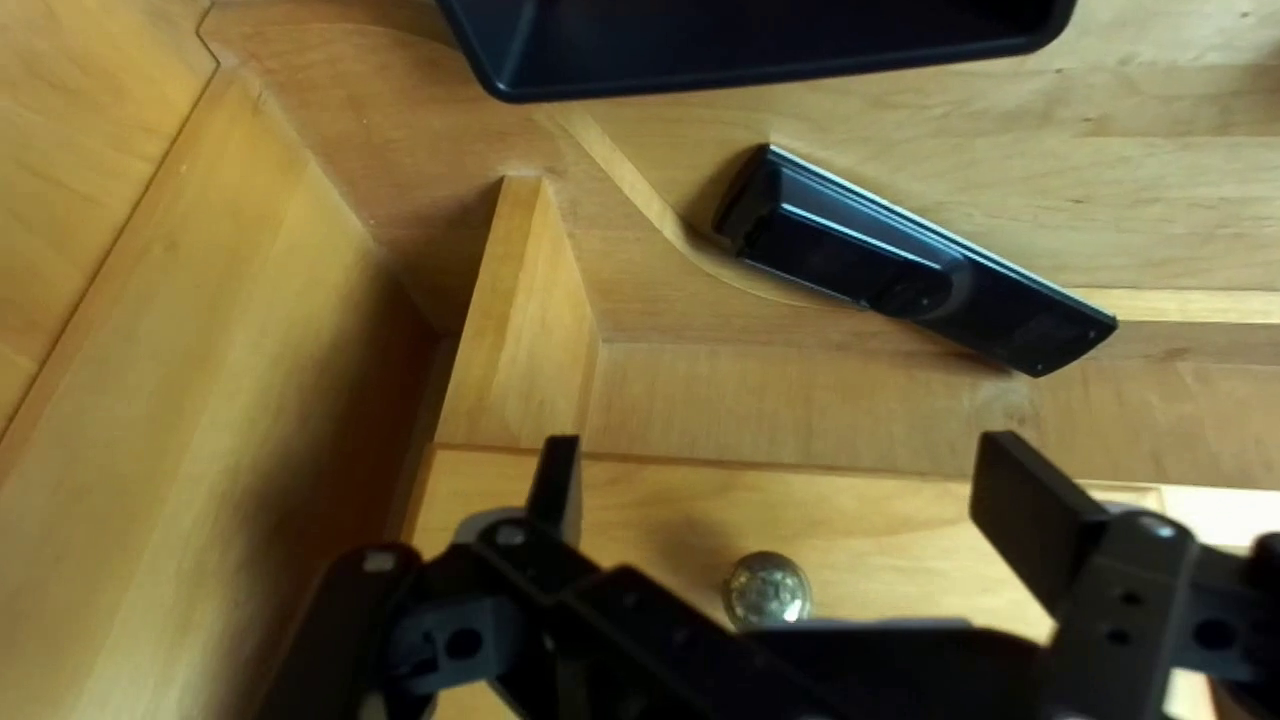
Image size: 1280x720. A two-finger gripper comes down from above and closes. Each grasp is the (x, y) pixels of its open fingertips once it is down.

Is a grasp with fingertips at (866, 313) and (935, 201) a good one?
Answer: Yes

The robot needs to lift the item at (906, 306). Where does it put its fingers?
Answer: [[870, 320], [991, 212]]

